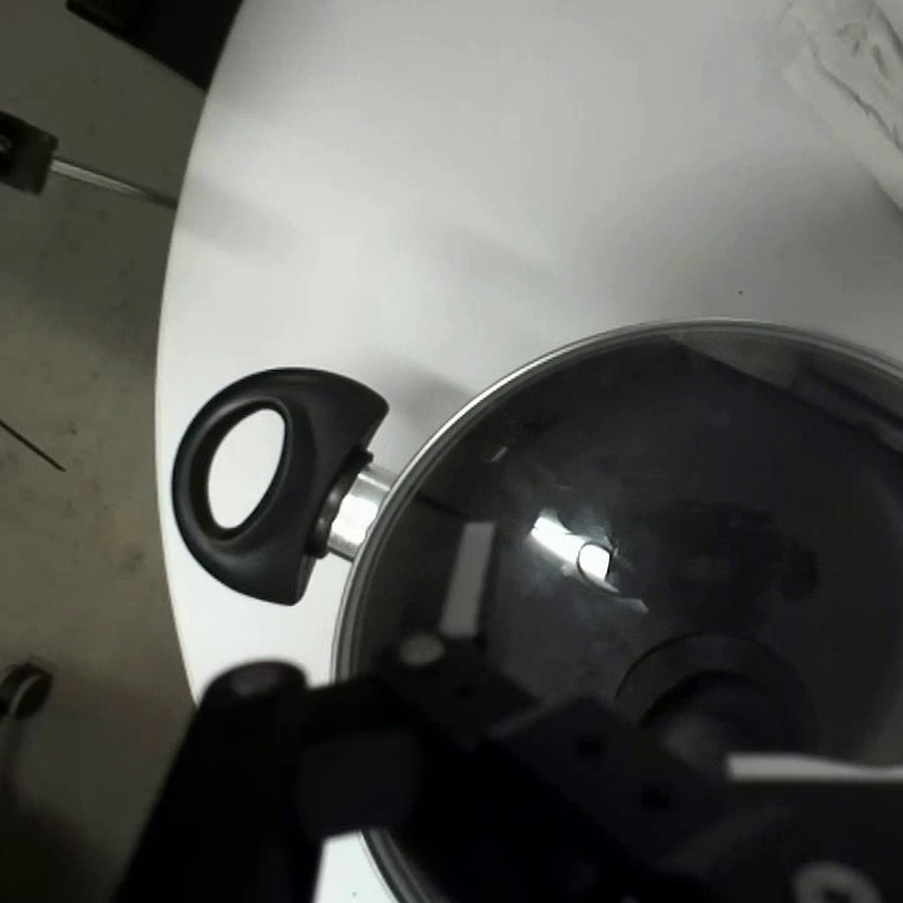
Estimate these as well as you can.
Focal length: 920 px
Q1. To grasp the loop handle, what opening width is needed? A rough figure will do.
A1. approx. 0.05 meters

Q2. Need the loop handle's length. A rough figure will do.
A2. approx. 0.08 meters

